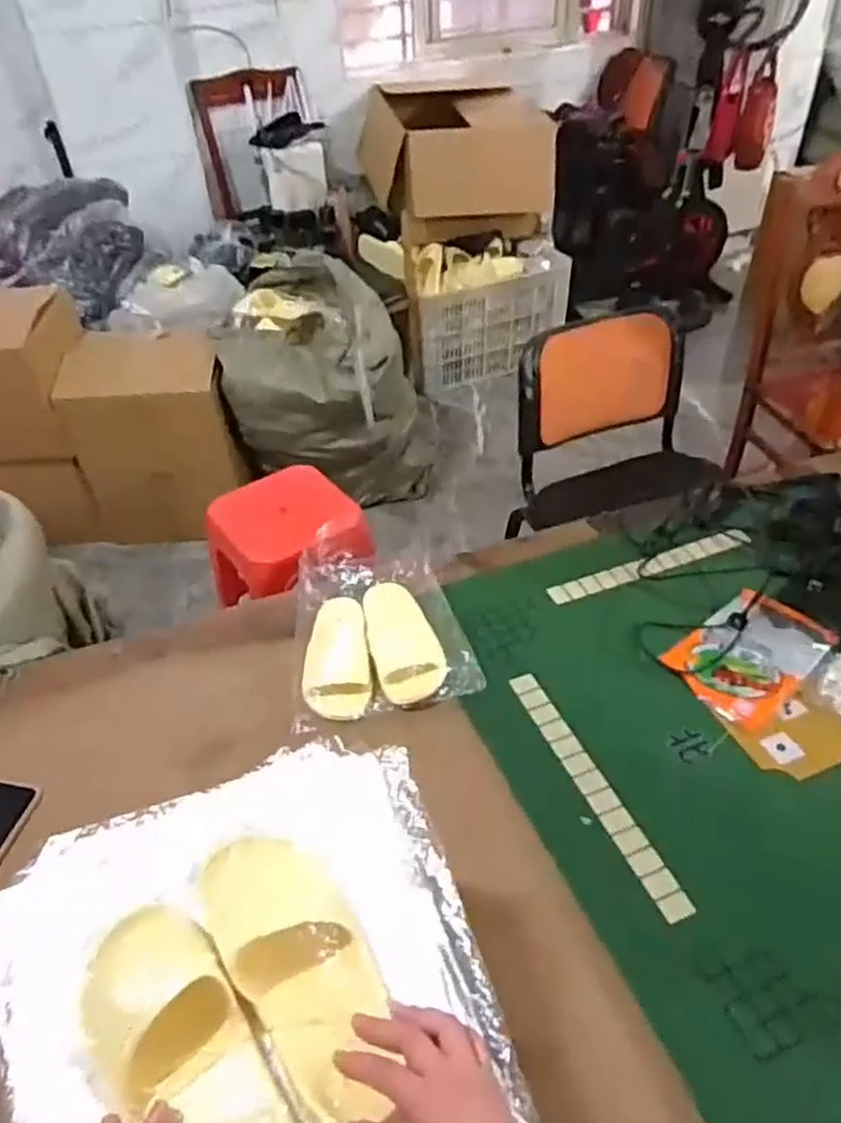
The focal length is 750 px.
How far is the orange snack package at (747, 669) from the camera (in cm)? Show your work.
Edge pixels: (791, 607), (704, 706)
True span ≈ 20.1 cm
Span in pixels = √((791 - 704)² + (706 - 607)²) = 132 px
Distance from the camera = focal length × true span / span in pixels = 750 × 20.1 / 132 = 114.2 cm
